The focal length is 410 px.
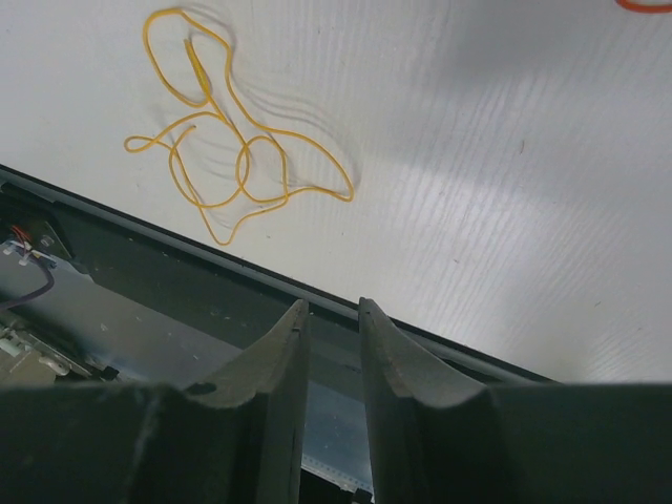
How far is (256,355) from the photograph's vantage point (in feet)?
0.302

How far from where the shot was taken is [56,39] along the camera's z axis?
244mm

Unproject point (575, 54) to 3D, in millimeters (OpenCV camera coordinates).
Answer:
(88, -73, 147)

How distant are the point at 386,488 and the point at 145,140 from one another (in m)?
0.273

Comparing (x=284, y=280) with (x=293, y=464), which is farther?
(x=284, y=280)

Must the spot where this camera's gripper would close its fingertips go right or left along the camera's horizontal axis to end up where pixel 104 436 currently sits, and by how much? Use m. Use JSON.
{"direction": "left", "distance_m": 0.016}

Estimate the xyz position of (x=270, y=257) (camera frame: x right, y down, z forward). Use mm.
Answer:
(-51, 3, 321)

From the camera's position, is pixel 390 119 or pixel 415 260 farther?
pixel 415 260

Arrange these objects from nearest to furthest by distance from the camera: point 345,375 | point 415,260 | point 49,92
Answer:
point 415,260, point 49,92, point 345,375

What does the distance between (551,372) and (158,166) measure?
0.318 meters

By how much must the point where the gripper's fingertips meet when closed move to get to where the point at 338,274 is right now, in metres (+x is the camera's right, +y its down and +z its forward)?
(0.004, -0.003, 0.152)

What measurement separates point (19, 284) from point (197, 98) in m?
0.601

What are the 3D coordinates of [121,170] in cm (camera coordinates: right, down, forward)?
(-16.6, -6.5, 31.5)

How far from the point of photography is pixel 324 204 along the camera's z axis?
255 mm

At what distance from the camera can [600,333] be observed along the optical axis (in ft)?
0.787

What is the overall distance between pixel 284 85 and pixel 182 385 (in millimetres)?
619

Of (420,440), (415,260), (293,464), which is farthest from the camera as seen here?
(415,260)

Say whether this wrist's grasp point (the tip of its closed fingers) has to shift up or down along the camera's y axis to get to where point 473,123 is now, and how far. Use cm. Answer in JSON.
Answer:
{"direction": "up", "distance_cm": 7.6}

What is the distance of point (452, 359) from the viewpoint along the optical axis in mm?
318

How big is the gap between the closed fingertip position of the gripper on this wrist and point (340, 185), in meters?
0.106

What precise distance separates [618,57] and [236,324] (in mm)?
375

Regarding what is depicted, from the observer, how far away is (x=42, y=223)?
0.418 meters

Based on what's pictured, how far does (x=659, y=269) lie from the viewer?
0.637 feet

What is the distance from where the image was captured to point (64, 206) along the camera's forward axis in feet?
1.326

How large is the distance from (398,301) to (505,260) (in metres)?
0.090

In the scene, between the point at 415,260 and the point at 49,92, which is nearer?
the point at 415,260

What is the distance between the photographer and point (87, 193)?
36.1cm
